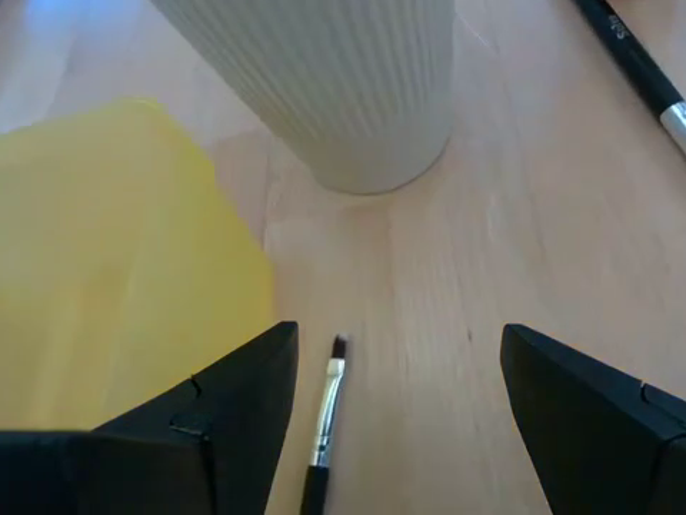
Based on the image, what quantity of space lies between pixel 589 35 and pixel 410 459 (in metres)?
0.157

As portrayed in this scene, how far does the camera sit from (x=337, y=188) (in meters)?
0.165

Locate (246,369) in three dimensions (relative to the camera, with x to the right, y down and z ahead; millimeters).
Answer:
(-16, 19, 78)

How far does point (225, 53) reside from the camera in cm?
10.4

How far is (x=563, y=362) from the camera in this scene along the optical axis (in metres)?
0.082

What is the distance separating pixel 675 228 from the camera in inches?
4.94

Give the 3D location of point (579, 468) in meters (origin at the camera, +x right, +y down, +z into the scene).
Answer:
(0.039, 0.035, 0.074)

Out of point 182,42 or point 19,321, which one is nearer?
point 19,321

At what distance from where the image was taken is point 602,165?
0.461ft

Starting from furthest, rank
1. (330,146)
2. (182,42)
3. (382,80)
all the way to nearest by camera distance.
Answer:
(182,42)
(330,146)
(382,80)

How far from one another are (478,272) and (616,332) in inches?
1.58

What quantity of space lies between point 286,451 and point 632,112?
15.1cm

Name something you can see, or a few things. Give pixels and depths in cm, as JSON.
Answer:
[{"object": "ribbed pale cup", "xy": [322, 86], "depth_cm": 11.2}, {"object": "yellow tray", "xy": [65, 272], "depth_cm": 19.2}, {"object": "thin brush", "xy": [327, 408], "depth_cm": 13.5}]

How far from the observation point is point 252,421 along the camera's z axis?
0.075m

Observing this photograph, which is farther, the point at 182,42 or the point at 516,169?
the point at 182,42

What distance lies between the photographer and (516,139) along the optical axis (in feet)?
0.508

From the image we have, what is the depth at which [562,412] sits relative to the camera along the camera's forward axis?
7.8cm

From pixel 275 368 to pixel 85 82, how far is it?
0.827 ft
